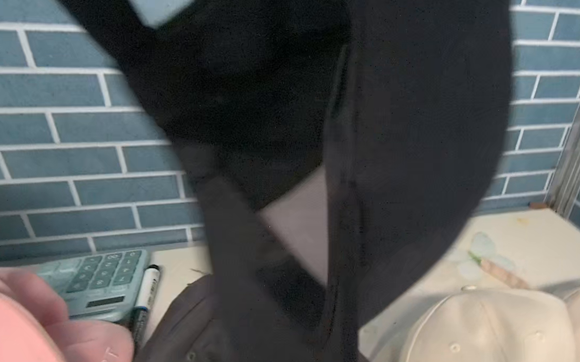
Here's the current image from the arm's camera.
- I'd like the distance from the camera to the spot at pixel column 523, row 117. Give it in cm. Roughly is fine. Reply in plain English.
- The distance from the camera to the spot at pixel column 523, row 117 is 52 centimeters.
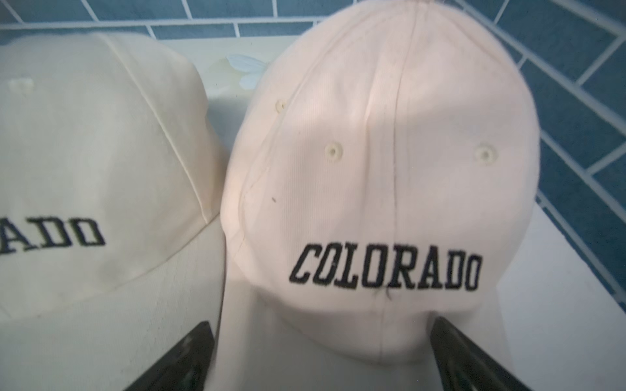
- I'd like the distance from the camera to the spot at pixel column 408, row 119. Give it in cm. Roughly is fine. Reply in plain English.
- The distance from the camera to the spot at pixel column 408, row 119 is 9 centimeters.
